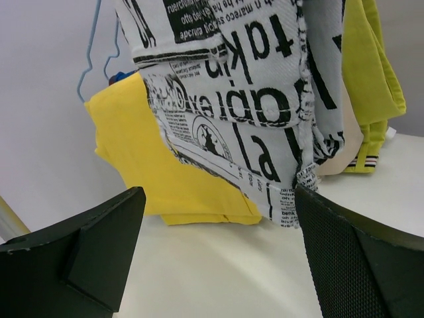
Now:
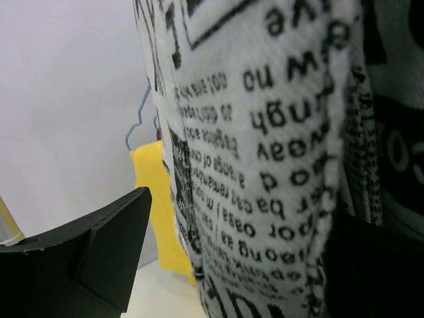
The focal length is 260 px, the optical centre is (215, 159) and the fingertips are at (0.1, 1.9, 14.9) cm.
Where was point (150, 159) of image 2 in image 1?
[107, 103]
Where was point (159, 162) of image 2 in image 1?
[119, 103]
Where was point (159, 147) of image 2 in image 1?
[117, 88]
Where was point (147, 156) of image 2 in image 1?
[104, 100]
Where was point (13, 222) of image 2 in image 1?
out of view
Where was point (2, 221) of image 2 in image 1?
out of view
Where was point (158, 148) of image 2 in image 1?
[116, 89]
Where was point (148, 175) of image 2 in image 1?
[107, 121]
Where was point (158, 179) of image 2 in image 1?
[119, 120]
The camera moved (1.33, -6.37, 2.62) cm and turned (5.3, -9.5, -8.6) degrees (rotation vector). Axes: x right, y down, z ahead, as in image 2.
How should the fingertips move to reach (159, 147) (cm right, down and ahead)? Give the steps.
Match in image 1: (117, 88)
Lens distortion: small
With the camera's turn undone = (117, 88) rotated by (-5.3, 9.5, 8.6) degrees = (174, 106)
Parallax in y = 106 - 147 = -41 px
Pixels from centre = 106 - 159 = -53 px
Depth = (focal length × move down - pixels from centre × move ahead) / parallax = (260 × (-6.37) - (-53) × 2.62) / (-41) = (-1656.2 - (-138.86)) / (-41) = -1517.34 / (-41) = 37.0 cm
Right of the camera = (x - centre x) × depth / focal length = (159 - 215) × 37.0 / 260 = -8.0 cm
Down from the camera = (y - centre y) × depth / focal length = (147 - 159) × 37.0 / 260 = -1.7 cm
From the fingertips = (right, down, depth) - fingertips = (-8.0, -1.7, 37.0) - (0.1, 1.9, 14.9) = (-8.1, -3.6, 22.1) cm
Between the fingers? no
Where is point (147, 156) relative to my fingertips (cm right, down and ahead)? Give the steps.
Match in image 1: (104, 100)
Lens distortion: small
With the camera's turn undone = (104, 100) rotated by (-5.3, 9.5, 8.6) degrees = (161, 115)
Parallax in y = 115 - 156 = -41 px
Pixels from centre = 115 - 159 = -44 px
Depth = (focal length × move down - pixels from centre × move ahead) / parallax = (260 × (-6.37) - (-44) × 2.62) / (-41) = (-1656.2 - (-115.28)) / (-41) = -1540.92 / (-41) = 37.6 cm
Right of the camera = (x - centre x) × depth / focal length = (147 - 215) × 37.6 / 260 = -9.8 cm
Down from the camera = (y - centre y) × depth / focal length = (156 - 159) × 37.6 / 260 = -0.4 cm
From the fingertips = (right, down, depth) - fingertips = (-9.8, -0.4, 37.6) - (0.1, 1.9, 14.9) = (-9.9, -2.3, 22.7) cm
Between the fingers? no
